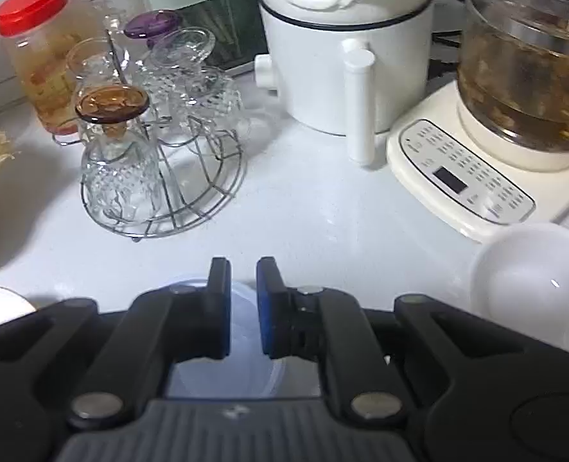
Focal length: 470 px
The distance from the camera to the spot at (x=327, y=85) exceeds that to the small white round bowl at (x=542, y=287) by 7 cm.
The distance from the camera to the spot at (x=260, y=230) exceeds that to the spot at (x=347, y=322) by 33 cm.
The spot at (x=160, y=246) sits 42 cm from the camera.
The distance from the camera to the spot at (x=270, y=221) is 43 cm.
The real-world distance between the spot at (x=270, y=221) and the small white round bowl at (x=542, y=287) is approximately 24 cm.
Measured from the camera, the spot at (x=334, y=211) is 42 cm away.
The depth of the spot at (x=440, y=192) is 38 cm.
